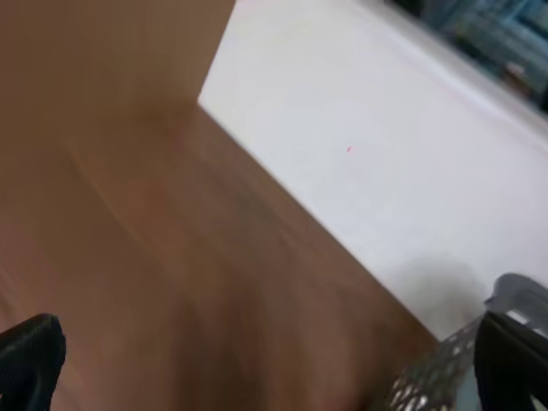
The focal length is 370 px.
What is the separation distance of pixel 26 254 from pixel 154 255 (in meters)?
0.176

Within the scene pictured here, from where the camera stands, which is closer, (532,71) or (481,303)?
(532,71)

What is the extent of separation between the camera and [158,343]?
0.482 meters

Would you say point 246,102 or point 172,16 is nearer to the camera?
point 172,16

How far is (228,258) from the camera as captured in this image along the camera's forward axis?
0.626 meters

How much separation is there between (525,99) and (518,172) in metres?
0.104

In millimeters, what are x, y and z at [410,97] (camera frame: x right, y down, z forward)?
(215, -172, 610)

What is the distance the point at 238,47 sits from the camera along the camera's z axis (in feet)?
2.468

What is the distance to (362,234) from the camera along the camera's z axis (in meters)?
0.751

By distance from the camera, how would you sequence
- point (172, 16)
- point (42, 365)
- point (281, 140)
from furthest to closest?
point (281, 140) > point (172, 16) > point (42, 365)

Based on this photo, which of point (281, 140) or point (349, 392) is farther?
point (281, 140)

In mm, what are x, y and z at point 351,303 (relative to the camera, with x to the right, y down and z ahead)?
(138, 177, 689)

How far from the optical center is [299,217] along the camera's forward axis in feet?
2.543

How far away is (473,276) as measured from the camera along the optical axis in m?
0.658

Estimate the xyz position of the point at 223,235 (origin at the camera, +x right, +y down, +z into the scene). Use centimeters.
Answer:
(-9.1, 5.3, 65.0)

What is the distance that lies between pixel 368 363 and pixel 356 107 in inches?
17.02

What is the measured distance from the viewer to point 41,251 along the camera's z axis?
482 mm

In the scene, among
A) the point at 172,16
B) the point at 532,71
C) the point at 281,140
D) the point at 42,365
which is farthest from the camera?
the point at 281,140

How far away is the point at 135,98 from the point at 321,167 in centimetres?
39.1

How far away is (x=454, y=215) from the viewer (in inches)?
25.12

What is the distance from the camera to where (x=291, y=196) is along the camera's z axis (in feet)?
2.648

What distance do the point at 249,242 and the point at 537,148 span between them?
452 millimetres

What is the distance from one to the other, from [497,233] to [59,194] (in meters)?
0.689
